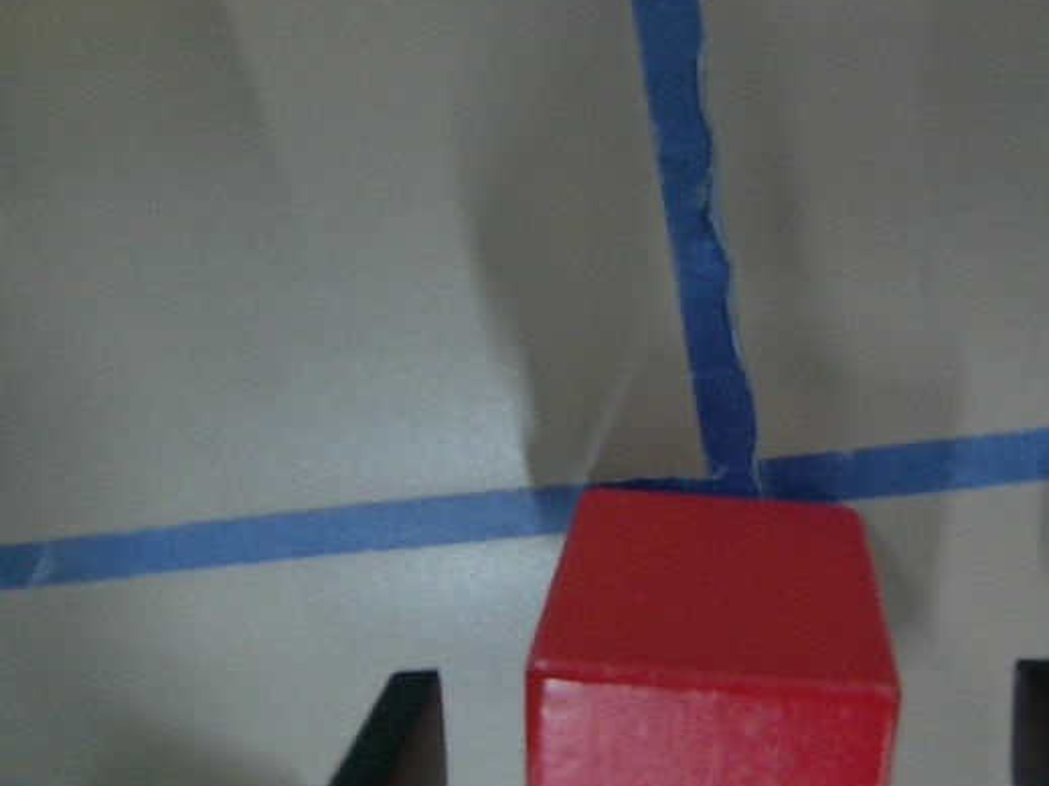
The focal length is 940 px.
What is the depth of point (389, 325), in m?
0.162
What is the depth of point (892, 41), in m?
0.139
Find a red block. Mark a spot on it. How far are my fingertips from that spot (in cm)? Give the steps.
Where the fingertips would meet: pixel (721, 685), depth ≈ 16.0 cm
Red block: pixel (713, 689), depth ≈ 12.2 cm
Ahead = object depth − fingertip depth = 12.2 − 16.0 = -3.8 cm
Right of the fingertips ≈ -0.4 cm
Down from the fingertips ≈ -1.3 cm
Straight-line distance = √(ahead² + right² + down²) = √((-3.8)² + (-0.4)² + (-1.3)²) = 4.0 cm
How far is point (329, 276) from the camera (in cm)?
16.0
